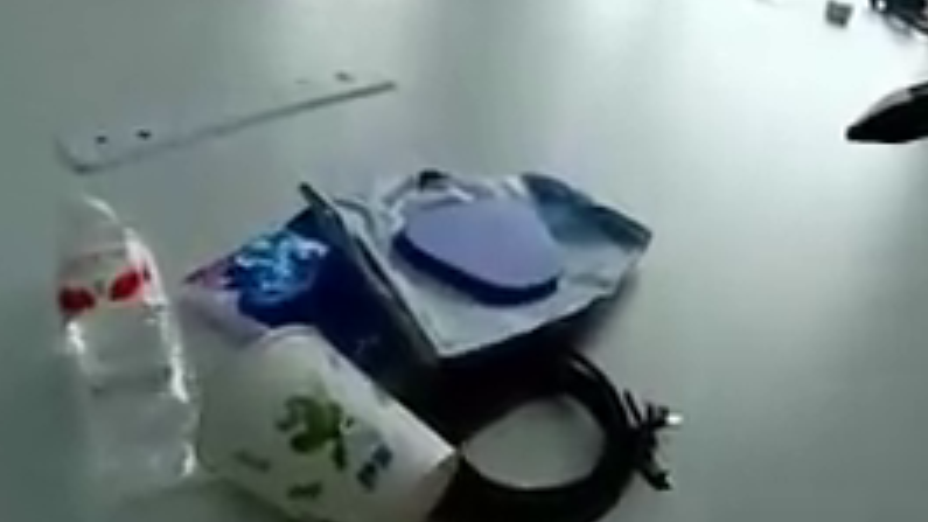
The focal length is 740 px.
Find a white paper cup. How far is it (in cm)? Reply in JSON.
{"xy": [302, 425], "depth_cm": 25.8}
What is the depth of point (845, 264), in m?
0.478
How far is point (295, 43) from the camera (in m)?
0.728
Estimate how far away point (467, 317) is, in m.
0.348
